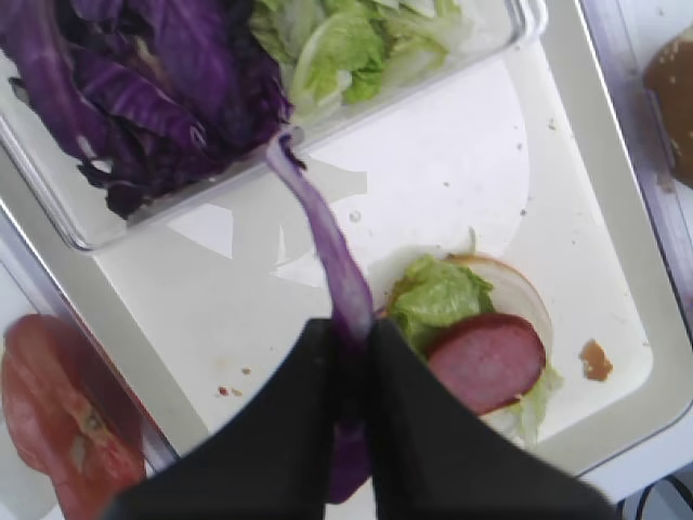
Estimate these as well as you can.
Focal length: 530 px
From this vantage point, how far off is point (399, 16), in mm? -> approximately 223 millimeters
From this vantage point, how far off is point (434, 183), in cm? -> approximately 26.1 centimeters
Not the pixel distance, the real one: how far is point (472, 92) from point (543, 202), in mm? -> approximately 67 millimeters
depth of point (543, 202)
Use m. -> approximately 0.272 meters
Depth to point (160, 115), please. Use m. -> approximately 0.212 meters
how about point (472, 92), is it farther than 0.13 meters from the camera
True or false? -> true
